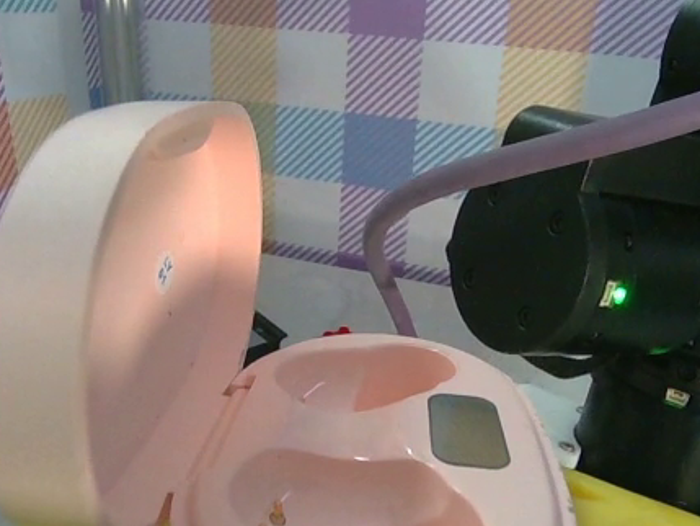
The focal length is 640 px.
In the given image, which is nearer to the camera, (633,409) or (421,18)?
(633,409)

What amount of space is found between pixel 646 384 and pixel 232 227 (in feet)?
0.580

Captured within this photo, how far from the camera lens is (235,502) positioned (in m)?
0.061

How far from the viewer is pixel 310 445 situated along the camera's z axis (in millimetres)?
69

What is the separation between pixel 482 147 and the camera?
0.722 meters

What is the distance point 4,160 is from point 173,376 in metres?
0.707

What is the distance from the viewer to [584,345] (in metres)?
0.172

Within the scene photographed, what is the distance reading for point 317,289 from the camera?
2.226ft

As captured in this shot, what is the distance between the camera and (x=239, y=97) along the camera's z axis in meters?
0.796

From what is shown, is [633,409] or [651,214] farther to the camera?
[633,409]

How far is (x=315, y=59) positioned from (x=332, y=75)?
0.027m

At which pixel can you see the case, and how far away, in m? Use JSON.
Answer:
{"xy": [372, 472], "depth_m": 0.066}

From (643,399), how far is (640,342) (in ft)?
0.166

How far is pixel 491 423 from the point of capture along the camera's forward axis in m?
0.076

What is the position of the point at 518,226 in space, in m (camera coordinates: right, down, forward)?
(0.047, -0.010, 0.178)

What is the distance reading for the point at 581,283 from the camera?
0.157m

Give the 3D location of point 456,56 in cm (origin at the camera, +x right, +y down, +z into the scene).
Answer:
(11.6, -22.6, 69.7)

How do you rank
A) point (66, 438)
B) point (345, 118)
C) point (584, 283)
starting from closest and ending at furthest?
point (66, 438) → point (584, 283) → point (345, 118)
